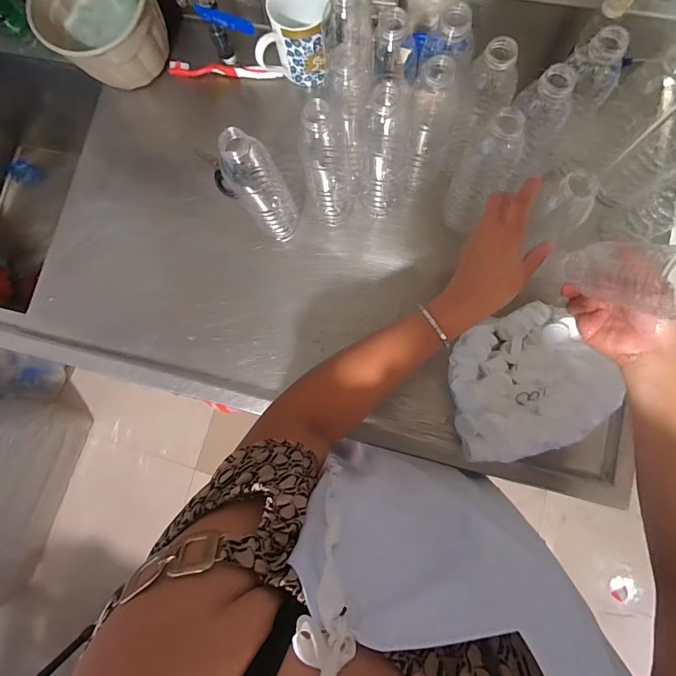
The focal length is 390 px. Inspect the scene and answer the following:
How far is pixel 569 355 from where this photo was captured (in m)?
0.485

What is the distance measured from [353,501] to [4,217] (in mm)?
1275

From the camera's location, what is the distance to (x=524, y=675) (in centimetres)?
21.1

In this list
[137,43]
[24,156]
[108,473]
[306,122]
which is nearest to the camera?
[306,122]

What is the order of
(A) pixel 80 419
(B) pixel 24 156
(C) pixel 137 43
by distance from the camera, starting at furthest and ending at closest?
(A) pixel 80 419, (B) pixel 24 156, (C) pixel 137 43

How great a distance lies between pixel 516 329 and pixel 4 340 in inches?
52.21

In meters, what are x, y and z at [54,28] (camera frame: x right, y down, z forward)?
(-0.437, -0.478, 0.603)

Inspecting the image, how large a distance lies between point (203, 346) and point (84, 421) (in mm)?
1199

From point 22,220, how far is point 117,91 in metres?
0.681

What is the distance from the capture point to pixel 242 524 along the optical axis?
0.257 metres

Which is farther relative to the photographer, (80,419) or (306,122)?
(80,419)

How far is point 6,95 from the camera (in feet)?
3.513

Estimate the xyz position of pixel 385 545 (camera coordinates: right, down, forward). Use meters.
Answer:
(0.033, 0.142, 0.268)

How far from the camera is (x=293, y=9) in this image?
22.49 inches

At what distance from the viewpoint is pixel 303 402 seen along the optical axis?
1.269 ft

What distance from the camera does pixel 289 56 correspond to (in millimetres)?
574

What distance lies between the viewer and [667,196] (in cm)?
48.7

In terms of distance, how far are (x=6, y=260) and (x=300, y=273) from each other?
0.936 meters

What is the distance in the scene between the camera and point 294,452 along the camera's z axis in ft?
1.105

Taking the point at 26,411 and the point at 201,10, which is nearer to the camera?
the point at 201,10

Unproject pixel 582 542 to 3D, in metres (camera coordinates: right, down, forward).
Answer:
(0.847, 0.707, 1.354)

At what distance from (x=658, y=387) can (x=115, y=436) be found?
1.831 meters

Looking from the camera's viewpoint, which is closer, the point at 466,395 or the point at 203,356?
the point at 466,395
